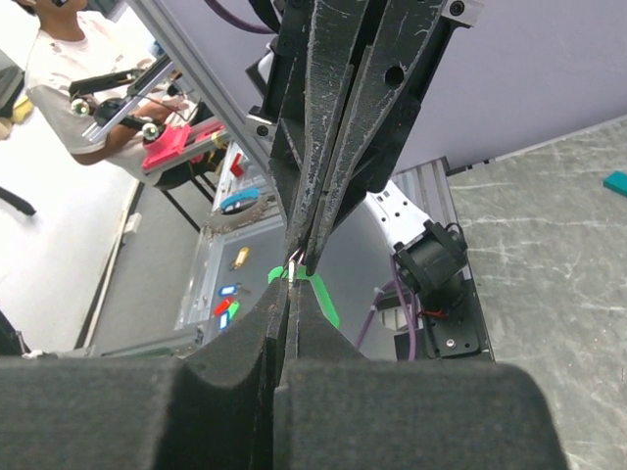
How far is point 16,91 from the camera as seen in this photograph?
8.117ft

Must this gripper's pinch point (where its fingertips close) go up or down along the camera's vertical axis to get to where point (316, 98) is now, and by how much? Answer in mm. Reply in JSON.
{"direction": "up", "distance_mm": 69}

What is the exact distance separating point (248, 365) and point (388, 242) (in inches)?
18.99

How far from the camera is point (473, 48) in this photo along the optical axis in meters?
0.66

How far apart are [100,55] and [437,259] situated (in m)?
1.32

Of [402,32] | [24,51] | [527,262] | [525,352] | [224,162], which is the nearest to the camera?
[402,32]

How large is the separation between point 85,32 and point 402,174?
1.15 meters

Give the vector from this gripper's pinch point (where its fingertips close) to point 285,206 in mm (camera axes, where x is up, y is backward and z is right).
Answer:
(30, -31, -4)

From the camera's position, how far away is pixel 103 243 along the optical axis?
2.79m

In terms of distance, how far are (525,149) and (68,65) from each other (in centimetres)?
124.4

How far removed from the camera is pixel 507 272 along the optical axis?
0.62 meters

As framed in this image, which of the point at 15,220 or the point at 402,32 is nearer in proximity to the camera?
the point at 402,32

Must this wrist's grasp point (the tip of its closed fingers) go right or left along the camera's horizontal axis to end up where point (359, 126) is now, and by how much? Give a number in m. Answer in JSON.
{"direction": "right", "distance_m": 0.025}

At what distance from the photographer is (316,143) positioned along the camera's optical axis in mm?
155

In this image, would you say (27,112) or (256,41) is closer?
(256,41)

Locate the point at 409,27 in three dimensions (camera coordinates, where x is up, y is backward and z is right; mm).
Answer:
(79, -161, 36)

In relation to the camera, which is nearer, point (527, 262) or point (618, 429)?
point (618, 429)

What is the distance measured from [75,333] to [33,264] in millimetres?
449

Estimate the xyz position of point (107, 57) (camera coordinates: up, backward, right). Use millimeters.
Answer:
(583, -1372, -677)

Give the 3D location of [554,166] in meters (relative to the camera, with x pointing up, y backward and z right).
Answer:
(0.111, -0.692, 0.393)

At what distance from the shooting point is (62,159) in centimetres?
269.7

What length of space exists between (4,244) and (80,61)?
141.3 centimetres

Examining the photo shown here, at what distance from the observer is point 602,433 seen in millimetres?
456

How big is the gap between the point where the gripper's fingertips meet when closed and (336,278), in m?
0.61

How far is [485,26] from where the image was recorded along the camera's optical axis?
62.9 cm

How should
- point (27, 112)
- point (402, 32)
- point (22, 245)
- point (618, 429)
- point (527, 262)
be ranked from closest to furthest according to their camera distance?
point (402, 32) < point (618, 429) < point (527, 262) < point (22, 245) < point (27, 112)

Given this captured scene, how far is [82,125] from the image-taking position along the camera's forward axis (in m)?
1.27
